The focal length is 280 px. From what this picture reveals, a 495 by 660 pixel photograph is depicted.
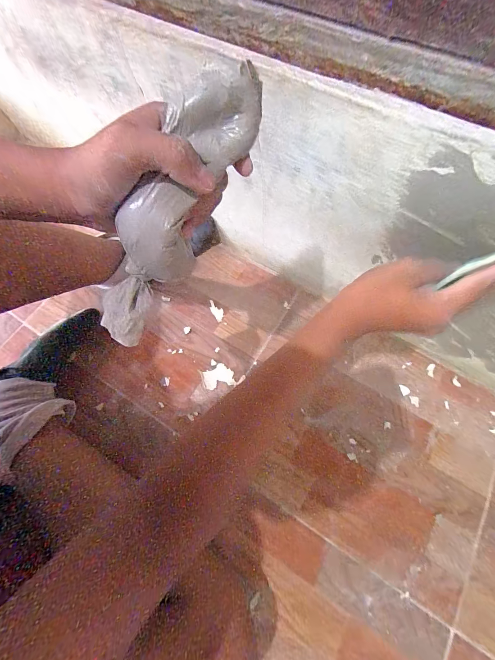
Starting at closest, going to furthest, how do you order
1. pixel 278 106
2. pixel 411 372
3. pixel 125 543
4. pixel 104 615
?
pixel 278 106 → pixel 104 615 → pixel 125 543 → pixel 411 372

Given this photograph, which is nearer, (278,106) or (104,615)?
(278,106)

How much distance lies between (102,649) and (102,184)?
0.467 metres

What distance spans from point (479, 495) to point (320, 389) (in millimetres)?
269

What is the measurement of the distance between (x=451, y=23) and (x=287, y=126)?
0.135m

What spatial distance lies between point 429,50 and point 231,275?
15.50 inches

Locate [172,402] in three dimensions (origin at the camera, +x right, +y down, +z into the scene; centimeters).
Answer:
(-12.5, 12.1, 46.6)

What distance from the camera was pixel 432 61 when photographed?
208 millimetres

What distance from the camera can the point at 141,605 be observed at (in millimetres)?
341

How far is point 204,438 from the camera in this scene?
45.7cm

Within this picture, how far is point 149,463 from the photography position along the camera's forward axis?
438mm

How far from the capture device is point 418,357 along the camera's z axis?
19.02 inches

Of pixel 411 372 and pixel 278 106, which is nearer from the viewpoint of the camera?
pixel 278 106

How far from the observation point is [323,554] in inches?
15.28

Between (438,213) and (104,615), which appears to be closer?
(438,213)

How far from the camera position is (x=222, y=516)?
0.409 metres

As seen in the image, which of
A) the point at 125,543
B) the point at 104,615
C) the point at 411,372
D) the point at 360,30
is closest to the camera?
the point at 360,30

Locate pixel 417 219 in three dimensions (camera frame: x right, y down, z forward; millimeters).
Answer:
(175, -114, 285)

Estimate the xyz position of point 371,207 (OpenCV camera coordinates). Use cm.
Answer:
(13.7, -13.5, 30.6)

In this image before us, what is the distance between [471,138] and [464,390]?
40.4cm

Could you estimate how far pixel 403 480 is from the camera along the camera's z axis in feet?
1.375

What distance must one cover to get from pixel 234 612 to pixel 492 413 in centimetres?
48.0

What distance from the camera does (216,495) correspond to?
42.2cm
